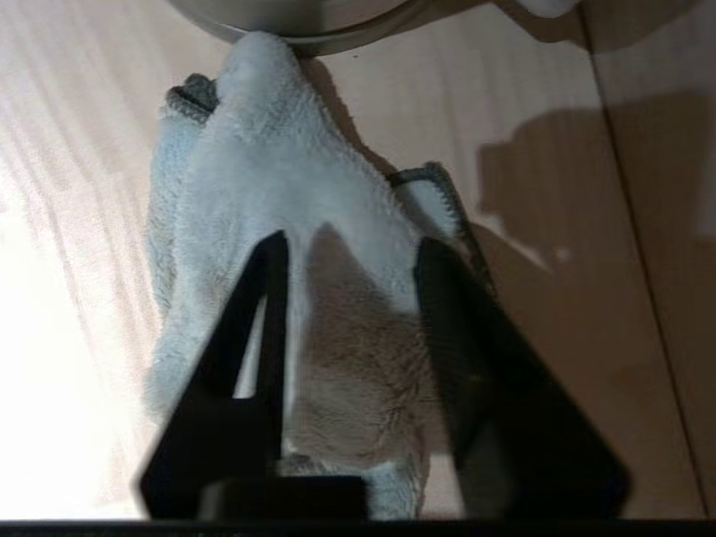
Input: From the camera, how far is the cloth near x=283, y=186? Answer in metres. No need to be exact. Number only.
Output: 0.16
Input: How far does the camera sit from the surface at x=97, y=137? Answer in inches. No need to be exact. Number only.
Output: 8
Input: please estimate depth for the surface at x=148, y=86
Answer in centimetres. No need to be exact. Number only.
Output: 19
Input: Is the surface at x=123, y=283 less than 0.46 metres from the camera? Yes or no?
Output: Yes
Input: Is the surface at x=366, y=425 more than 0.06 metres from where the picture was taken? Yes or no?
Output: Yes
